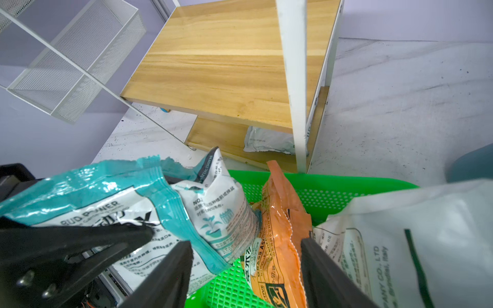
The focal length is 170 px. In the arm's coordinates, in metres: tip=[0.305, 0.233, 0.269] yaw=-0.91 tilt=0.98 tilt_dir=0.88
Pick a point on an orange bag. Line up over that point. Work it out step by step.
Orange bag: at (280, 239)
Spot straight below the gripper: (273, 248)
Offset right in the picture ~ 0.008 m
Offset up in the picture ~ 0.007 m
Picture right, in the arm's axes = (cos(yaw), sin(yaw)) = (cos(-0.91), sin(-0.91)) = (0.614, -0.790)
Picture up, in the arm's axes = (-sin(yaw), cos(yaw)) = (0.790, 0.614)
Move = offset right * picture right + offset up * picture up = 0.008 * (0.614, -0.790) + 0.007 * (0.790, 0.614) = (0.010, -0.002) m
Target = tip + move = (0.305, 0.233) + (0.010, -0.002) = (0.315, 0.231) m
Length of the move = sqrt(0.010**2 + (-0.002)**2) = 0.010 m
Lined up before moving (within 0.02 m)? 0.010 < 0.02, so yes
